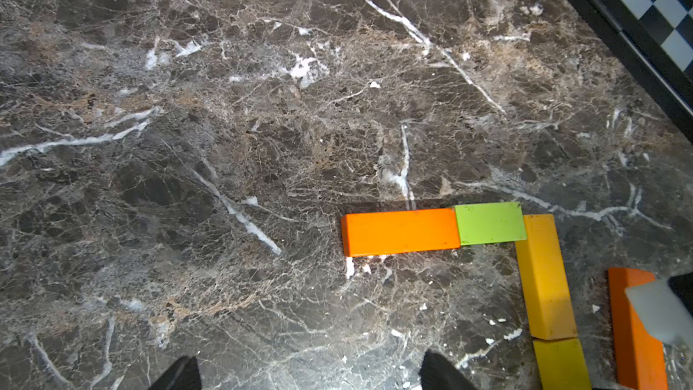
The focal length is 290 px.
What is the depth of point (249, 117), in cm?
22.6
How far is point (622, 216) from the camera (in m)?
0.270
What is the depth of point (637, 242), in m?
0.268
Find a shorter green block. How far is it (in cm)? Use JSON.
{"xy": [489, 222], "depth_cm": 22.8}
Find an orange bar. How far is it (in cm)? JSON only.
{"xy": [397, 231], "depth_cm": 21.4}
